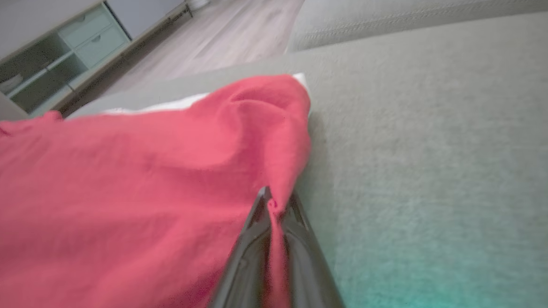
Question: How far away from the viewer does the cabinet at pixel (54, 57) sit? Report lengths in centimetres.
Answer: approximately 161 cm

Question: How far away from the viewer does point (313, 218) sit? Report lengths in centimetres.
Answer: approximately 11 cm

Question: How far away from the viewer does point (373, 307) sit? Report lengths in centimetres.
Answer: approximately 8 cm

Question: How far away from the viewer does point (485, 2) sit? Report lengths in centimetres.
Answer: approximately 31 cm

